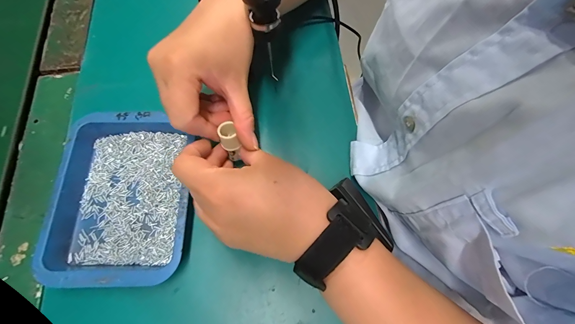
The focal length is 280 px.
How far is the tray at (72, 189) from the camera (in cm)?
25.9
